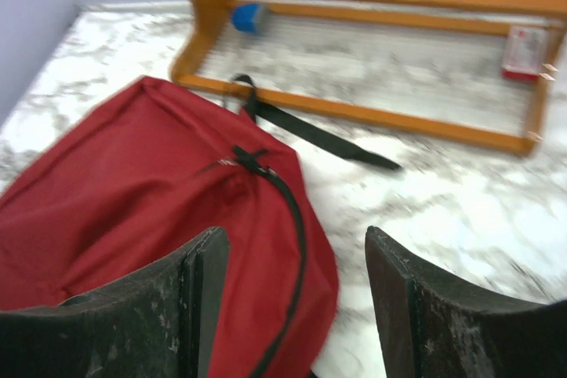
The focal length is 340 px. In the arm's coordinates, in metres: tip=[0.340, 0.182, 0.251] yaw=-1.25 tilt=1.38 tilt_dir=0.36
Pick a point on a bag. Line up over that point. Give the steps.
Bag: at (167, 167)
Where the gripper would land: (352, 316)
Offset right in the image ≈ -0.174 m
Offset up in the image ≈ 0.140 m
Image right, in the arm's axes = (cos(yaw), sin(yaw)) = (cos(-1.25), sin(-1.25)) = (0.315, -0.949)
Image up, in the arm's axes = (-sin(yaw), cos(yaw)) = (0.949, 0.315)
Move = offset right × image right + offset up × image up = -0.174 × (0.315, -0.949) + 0.140 × (0.949, 0.315) = (0.078, 0.209) m
New position = tip + move = (0.340, 0.182) + (0.078, 0.209) = (0.418, 0.391) m
Length of the move = √(0.078² + 0.209²) = 0.223 m
Already lined up (within 0.02 m)? 0.223 ≥ 0.02, so no
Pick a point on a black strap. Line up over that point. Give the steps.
Black strap: at (334, 145)
Where the gripper would land: (352, 316)
Offset right in the image ≈ -0.008 m
Offset up in the image ≈ 0.204 m
Image right, in the arm's axes = (cos(yaw), sin(yaw)) = (cos(-1.25), sin(-1.25)) = (0.315, -0.949)
Image up, in the arm's axes = (-sin(yaw), cos(yaw)) = (0.949, 0.315)
Move = offset right × image right + offset up × image up = -0.008 × (0.315, -0.949) + 0.204 × (0.949, 0.315) = (0.191, 0.072) m
New position = tip + move = (0.340, 0.182) + (0.191, 0.072) = (0.531, 0.254) m
Length of the move = √(0.191² + 0.072²) = 0.204 m
Already lined up (within 0.02 m)? 0.204 ≥ 0.02, so no
